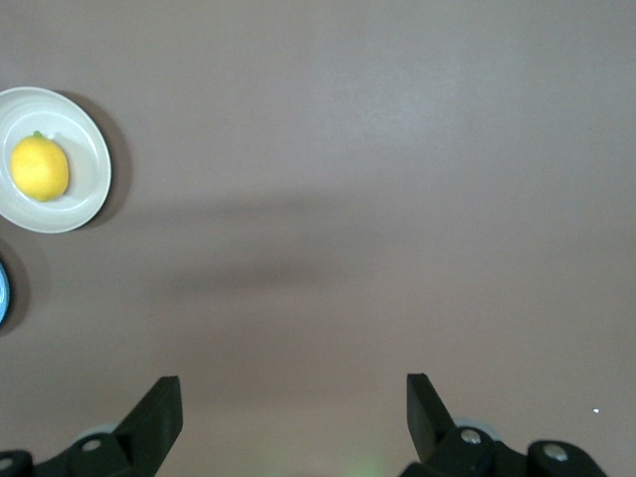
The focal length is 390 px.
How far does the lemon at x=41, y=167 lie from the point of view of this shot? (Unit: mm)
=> 487
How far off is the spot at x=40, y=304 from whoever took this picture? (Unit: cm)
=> 60.8
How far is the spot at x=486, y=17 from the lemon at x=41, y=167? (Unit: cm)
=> 60.4
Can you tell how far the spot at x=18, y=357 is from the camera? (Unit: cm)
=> 63.2
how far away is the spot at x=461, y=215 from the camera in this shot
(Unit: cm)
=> 55.4
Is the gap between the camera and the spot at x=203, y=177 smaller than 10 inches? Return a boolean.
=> False
